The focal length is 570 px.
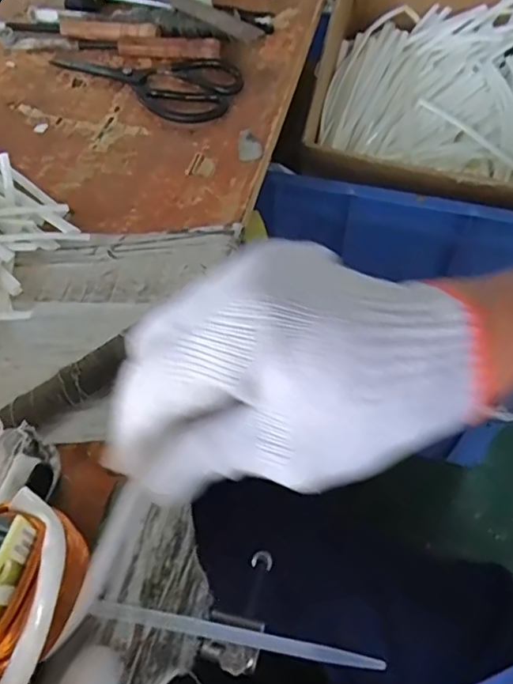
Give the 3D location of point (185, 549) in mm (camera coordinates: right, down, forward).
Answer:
(-30, 88, 243)

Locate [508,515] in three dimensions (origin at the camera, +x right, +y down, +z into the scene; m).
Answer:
(0.508, 0.350, 1.169)

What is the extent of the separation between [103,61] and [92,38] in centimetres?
4.4

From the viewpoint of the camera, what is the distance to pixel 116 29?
0.696 m

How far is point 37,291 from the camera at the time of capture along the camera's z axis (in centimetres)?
46.9

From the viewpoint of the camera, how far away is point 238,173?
554 mm

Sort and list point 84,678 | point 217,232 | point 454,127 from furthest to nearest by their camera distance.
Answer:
point 454,127 → point 217,232 → point 84,678

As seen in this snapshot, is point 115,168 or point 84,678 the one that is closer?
point 84,678

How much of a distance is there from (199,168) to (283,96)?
0.160 metres

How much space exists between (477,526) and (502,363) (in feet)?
3.492

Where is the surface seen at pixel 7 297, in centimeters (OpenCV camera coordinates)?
(-20.1, -3.6, 45.4)

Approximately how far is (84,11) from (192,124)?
268mm

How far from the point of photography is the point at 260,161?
569 mm

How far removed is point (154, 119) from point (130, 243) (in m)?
0.192

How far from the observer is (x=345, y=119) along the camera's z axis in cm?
84.3

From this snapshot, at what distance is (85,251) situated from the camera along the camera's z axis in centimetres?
49.5

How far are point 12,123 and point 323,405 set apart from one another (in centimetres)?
57.2

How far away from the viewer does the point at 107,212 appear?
526 millimetres

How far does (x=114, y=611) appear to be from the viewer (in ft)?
0.719

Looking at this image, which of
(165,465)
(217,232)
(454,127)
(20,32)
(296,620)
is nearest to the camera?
(165,465)

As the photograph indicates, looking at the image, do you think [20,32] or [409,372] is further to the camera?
[20,32]

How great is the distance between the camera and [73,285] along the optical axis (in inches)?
18.56

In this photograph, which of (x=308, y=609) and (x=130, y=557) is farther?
(x=308, y=609)
